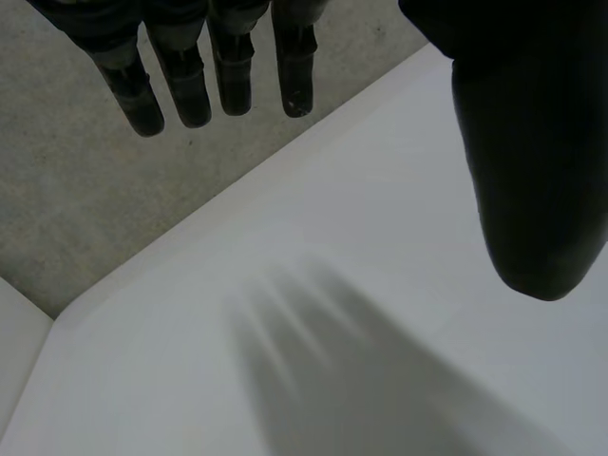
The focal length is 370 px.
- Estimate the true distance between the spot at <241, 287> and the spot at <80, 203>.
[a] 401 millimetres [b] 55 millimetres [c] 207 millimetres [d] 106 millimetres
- [a]
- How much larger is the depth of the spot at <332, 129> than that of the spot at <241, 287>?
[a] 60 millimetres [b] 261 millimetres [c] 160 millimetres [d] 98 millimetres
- [b]
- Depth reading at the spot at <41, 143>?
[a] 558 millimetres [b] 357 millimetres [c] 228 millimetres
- [a]
